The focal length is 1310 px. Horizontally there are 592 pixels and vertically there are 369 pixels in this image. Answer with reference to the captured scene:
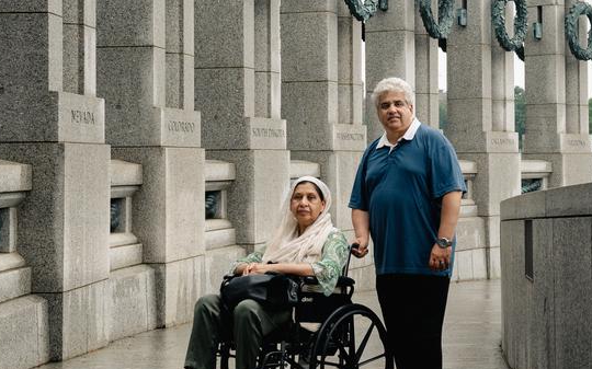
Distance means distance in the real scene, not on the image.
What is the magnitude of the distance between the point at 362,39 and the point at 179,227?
910 centimetres

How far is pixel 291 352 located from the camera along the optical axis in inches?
276

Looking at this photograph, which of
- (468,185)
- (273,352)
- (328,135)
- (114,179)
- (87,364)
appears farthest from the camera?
(468,185)

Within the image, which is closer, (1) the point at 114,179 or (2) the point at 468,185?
(1) the point at 114,179

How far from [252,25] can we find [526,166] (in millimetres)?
10087

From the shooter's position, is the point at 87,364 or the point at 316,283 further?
the point at 87,364

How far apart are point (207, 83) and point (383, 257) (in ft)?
29.8

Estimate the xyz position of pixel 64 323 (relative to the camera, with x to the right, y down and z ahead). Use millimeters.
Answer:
(-1886, 1131, 10788)

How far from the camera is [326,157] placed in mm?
18683

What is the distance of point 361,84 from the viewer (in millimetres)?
20354

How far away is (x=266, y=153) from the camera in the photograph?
16270 mm

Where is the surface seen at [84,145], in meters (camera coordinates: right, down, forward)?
(-1.82, -0.34, 11.34)

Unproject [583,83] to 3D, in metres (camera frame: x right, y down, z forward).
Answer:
(6.00, -2.10, 27.09)

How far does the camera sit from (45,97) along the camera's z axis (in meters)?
11.0

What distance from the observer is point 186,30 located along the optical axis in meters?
14.7

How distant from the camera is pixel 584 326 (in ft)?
23.5

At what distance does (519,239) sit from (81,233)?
12.3 feet

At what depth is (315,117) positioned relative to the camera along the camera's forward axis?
1889 cm

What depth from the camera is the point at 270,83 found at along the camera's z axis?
1700cm

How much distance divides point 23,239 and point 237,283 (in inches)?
169

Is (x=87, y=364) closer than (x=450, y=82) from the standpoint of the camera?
Yes

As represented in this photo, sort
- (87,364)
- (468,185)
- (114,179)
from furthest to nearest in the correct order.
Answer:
(468,185), (114,179), (87,364)

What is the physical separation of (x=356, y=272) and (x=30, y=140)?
29.2 ft
